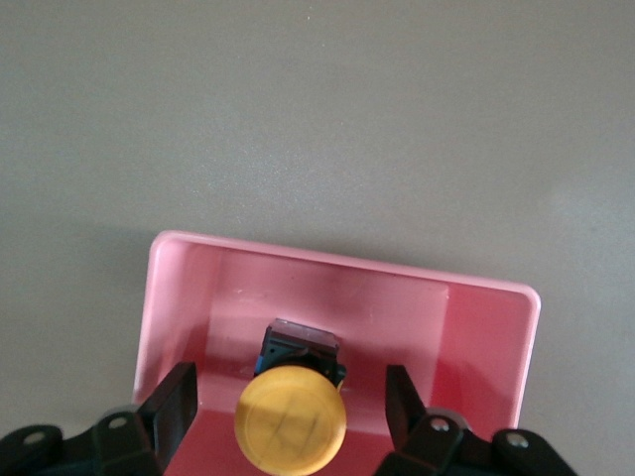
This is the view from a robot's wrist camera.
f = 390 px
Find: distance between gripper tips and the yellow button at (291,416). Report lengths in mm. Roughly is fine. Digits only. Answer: 35
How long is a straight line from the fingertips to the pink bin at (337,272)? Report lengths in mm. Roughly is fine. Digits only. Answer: 64
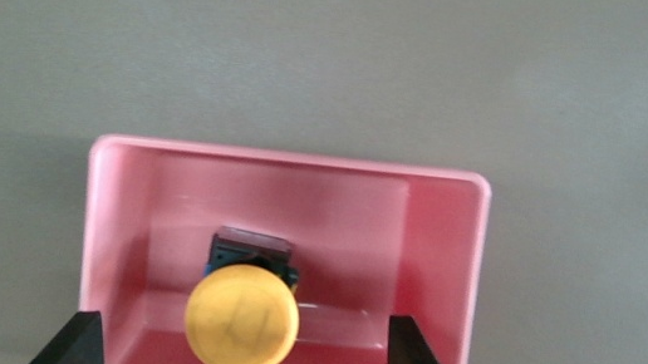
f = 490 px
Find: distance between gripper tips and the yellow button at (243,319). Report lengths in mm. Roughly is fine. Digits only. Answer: 4
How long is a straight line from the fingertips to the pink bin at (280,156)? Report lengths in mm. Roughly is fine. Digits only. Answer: 60
